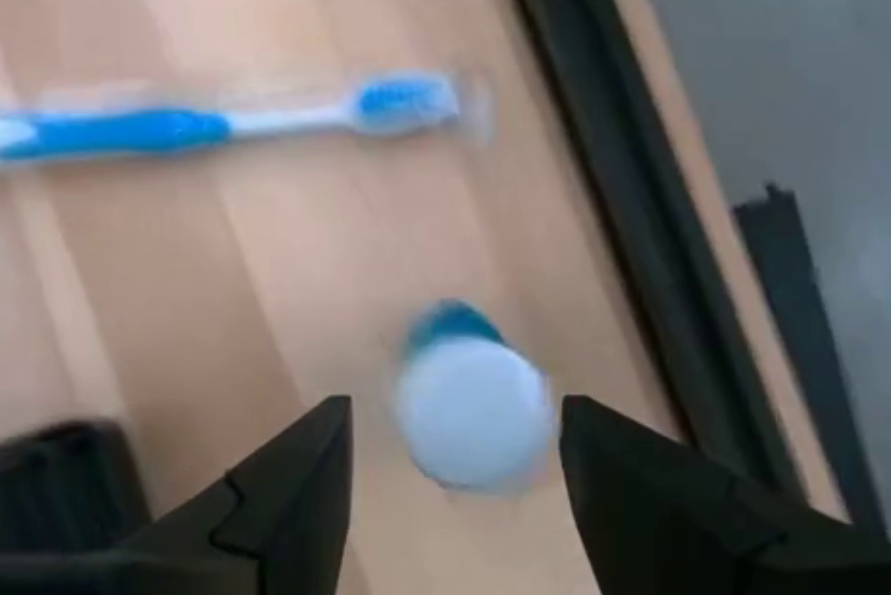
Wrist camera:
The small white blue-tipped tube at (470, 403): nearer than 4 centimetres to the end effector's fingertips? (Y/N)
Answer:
Y
